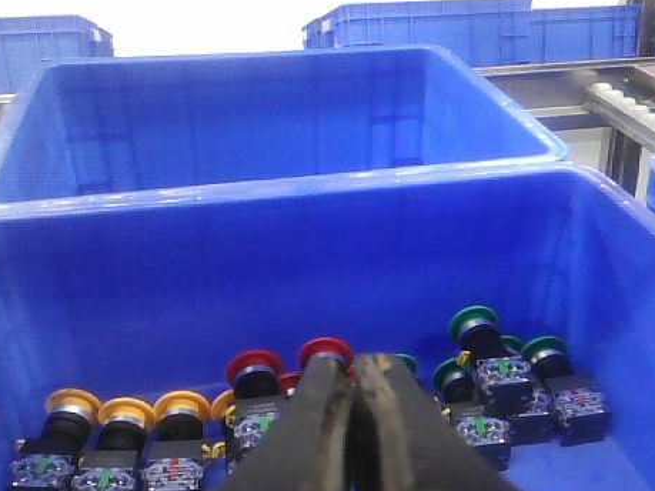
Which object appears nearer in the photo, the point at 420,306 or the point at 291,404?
the point at 291,404

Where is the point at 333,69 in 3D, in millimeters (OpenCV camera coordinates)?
(6, -190, 756)

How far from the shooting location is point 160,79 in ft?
2.390

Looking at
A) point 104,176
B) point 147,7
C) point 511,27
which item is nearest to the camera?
point 104,176

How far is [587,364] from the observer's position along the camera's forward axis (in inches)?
20.04

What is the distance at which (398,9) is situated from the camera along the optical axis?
1.485 meters

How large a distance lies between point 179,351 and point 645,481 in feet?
1.073

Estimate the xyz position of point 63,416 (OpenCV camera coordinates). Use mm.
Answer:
(-171, 110, 463)

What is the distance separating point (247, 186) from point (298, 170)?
32.9cm

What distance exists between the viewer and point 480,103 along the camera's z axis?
0.655 m

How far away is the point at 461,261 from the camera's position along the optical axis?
516 mm

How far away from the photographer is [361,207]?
47.8 centimetres

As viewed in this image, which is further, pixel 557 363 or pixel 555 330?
pixel 555 330

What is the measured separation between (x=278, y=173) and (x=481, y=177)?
35.2cm

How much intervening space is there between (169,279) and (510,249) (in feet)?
0.814

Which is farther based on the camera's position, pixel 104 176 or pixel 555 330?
pixel 104 176

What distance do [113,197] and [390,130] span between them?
410 millimetres

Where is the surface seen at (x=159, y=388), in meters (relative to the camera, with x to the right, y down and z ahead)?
(-0.123, 0.105, 0.519)

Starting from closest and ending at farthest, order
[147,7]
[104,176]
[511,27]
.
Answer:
[104,176] < [511,27] < [147,7]

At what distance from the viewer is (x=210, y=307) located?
1.616 ft

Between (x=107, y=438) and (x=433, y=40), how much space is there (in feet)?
4.138

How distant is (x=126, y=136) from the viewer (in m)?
0.748

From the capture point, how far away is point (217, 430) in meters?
0.483
